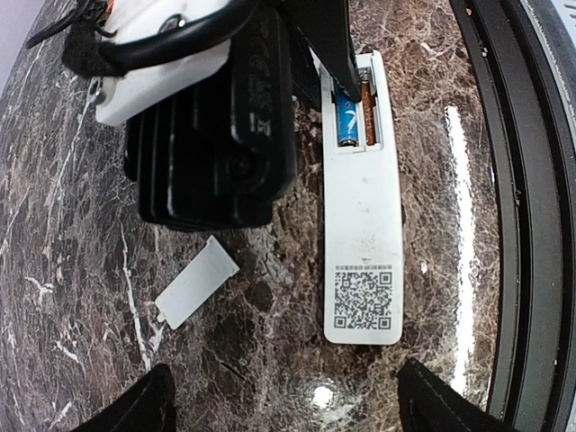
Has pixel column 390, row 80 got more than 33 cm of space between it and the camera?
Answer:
no
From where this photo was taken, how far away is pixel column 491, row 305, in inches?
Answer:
I'd estimate 5.0 in.
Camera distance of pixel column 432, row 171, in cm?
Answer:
That's 14.7 cm.
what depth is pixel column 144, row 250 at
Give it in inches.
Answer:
Maybe 7.8 in.
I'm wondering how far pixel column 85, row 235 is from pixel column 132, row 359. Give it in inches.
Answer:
Close to 4.3 in.
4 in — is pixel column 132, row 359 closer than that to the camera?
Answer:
no
